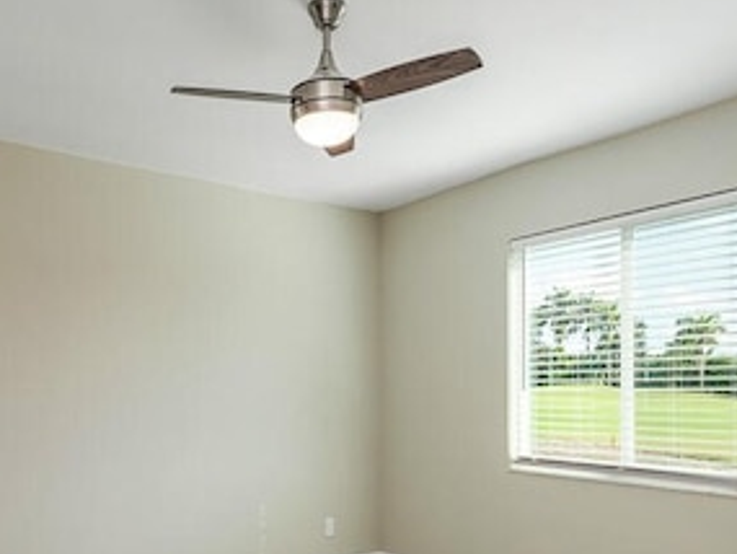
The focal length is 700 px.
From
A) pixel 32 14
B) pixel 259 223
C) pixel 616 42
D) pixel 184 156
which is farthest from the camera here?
pixel 259 223

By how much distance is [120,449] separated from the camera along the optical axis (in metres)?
3.82

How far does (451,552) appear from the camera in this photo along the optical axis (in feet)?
15.0

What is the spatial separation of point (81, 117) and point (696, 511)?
3.52m

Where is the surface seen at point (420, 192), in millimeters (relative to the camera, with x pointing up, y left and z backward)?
(522, -293, -4978)

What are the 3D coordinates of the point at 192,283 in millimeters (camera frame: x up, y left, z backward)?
(-52, 1123, -4308)

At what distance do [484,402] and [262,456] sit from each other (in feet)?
4.83

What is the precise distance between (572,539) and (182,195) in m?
3.04

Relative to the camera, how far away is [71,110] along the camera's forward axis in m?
3.29

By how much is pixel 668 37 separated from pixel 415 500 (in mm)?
3137

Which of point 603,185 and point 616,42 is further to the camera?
point 603,185

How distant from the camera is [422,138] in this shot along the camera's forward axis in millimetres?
3916

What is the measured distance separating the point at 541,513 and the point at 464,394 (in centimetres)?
89

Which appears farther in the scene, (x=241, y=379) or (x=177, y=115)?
(x=241, y=379)

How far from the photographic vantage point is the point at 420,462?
488 cm

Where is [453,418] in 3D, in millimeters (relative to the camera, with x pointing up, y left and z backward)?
(-955, -528, -4692)

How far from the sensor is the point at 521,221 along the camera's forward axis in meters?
4.50

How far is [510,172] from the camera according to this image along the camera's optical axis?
459cm

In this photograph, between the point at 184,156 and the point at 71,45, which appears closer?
the point at 71,45

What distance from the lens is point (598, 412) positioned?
160 inches

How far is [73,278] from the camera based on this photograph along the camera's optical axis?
377 centimetres

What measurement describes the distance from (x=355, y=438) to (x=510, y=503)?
49.0 inches

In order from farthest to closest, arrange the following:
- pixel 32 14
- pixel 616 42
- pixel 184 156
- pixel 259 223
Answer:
1. pixel 259 223
2. pixel 184 156
3. pixel 616 42
4. pixel 32 14
